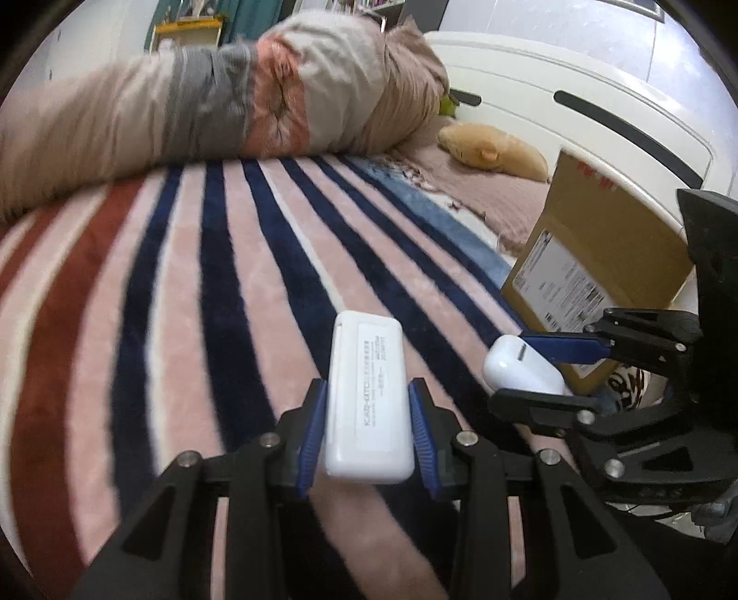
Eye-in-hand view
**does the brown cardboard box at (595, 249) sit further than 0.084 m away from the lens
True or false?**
true

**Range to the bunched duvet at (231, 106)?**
0.333 m

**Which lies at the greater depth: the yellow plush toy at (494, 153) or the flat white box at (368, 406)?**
the yellow plush toy

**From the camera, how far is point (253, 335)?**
0.174 m

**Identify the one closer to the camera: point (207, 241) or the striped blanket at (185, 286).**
the striped blanket at (185, 286)

